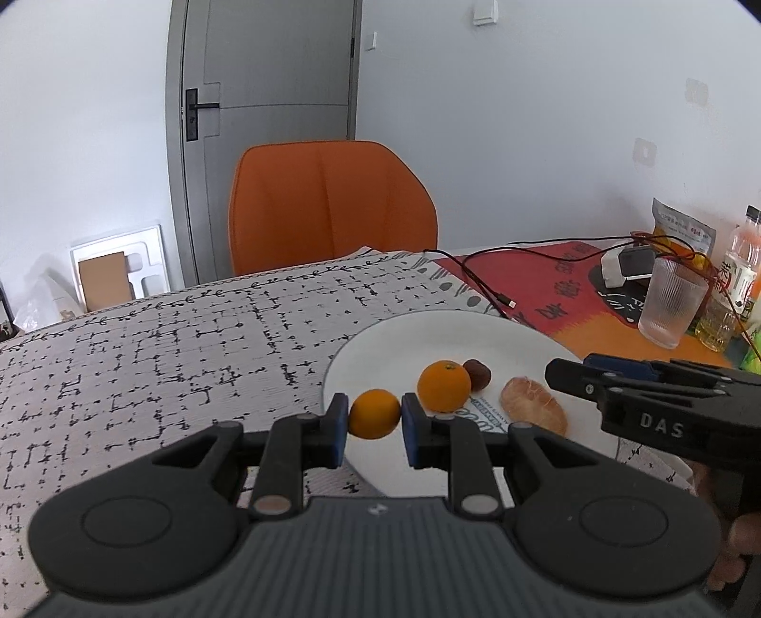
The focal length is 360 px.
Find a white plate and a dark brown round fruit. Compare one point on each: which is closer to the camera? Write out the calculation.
White plate: pixel (428, 340), depth ≈ 29.3 cm
Dark brown round fruit: pixel (478, 373), depth ≈ 26.2 cm
Depths: 26.2 < 29.3
Closer: dark brown round fruit
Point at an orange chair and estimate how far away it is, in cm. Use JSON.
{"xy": [328, 204], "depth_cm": 73.1}
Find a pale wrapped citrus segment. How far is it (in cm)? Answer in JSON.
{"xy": [534, 404], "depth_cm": 23.2}
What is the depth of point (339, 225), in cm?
75.1
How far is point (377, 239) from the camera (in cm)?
78.2
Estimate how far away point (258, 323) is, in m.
0.34
